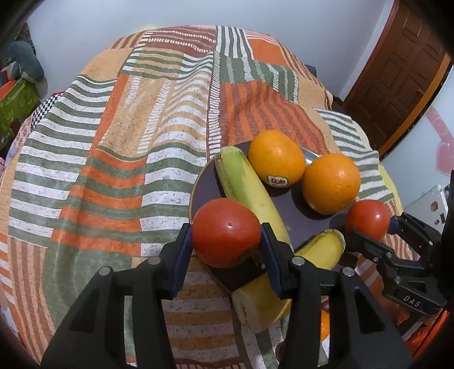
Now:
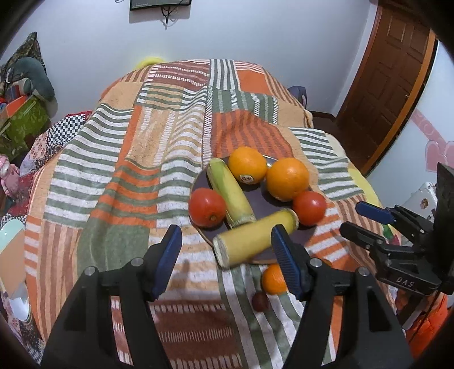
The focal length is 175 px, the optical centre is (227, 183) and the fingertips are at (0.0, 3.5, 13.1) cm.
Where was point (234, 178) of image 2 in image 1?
[258, 179]
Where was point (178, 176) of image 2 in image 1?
[171, 173]
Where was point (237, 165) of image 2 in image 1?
[263, 159]
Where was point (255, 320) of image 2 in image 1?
out of view
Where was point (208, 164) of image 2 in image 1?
[219, 155]
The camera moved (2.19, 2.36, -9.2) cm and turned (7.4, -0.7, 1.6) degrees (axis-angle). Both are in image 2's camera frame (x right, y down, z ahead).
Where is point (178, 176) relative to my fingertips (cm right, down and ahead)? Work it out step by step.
Match in image 1: (171, 173)
Lens distortion: small
With the camera's turn undone = (171, 173) rotated by (-7.4, 0.7, -1.6) degrees = (173, 197)
Shift in y = 197 - 176 = 21 px
Pixels from centre = 197 - 183 = 14 px
Depth = (focal length · move down - pixels from centre · move ahead) / shift = (175 · 2.36 - 14 · (-9.2)) / 21 = (413 - (-128.8)) / 21 = 541.8 / 21 = 25.8 cm
Right of the camera ≈ -7.5 cm
Down from the camera ≈ -1.0 cm
Offset = (right, down, depth) - fingertips = (-7.5, -1.0, 25.8) - (0.0, 3.5, 13.1) = (-7.5, -4.5, 12.7) cm
Is that point where the fingertips would close? no
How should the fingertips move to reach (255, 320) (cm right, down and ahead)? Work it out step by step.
Match in image 1: out of view, so can't triangulate
Depth ≈ 14.2 cm
Right of the camera ≈ 3.0 cm
Down from the camera ≈ 14.6 cm
Offset = (right, down, depth) - fingertips = (3.0, 14.6, 14.2) - (0.0, 3.5, 13.1) = (3.0, 11.1, 1.1) cm
Is that point where the fingertips would close? no
